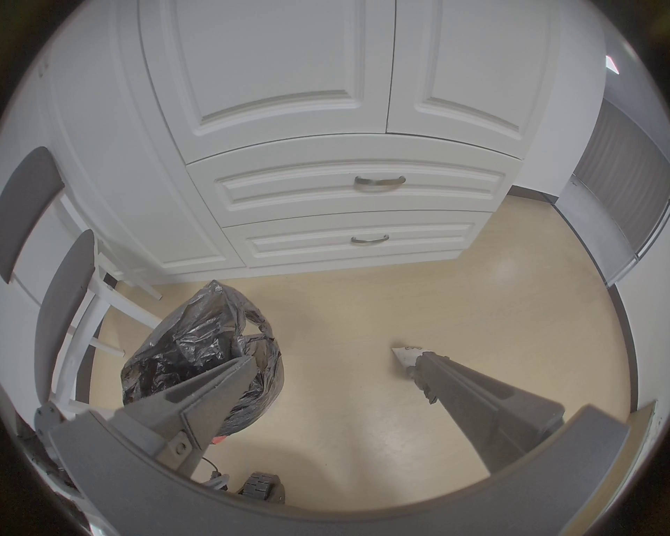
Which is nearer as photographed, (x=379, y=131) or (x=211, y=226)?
(x=379, y=131)

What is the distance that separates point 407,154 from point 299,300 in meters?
0.506

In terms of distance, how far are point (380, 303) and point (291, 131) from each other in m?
0.521

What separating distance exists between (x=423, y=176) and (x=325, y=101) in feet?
0.822

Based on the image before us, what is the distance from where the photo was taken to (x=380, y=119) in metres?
0.255

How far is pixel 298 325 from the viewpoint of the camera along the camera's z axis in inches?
21.33

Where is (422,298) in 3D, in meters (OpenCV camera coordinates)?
(0.298, 0.102, 0.576)

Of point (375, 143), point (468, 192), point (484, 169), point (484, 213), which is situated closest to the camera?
point (375, 143)

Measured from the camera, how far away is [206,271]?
578mm

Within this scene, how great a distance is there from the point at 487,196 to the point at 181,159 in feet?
2.430

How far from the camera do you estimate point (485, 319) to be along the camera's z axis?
1.689 ft

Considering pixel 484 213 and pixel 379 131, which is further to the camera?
pixel 484 213

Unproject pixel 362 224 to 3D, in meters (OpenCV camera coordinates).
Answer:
(0.071, -0.116, 0.462)

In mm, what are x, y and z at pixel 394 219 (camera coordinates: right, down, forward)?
(159, -129, 455)

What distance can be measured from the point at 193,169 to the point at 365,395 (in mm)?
669

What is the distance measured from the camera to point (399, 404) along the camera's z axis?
400mm

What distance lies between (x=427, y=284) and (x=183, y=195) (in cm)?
77.3

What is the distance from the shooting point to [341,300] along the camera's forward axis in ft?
1.920

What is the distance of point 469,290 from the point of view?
58.2 cm

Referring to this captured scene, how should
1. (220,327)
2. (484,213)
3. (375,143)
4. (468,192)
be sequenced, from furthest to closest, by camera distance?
(484,213), (468,192), (375,143), (220,327)

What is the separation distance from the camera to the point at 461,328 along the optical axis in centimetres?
50.6

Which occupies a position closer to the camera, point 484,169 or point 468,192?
point 484,169

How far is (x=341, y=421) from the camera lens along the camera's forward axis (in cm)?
38.2
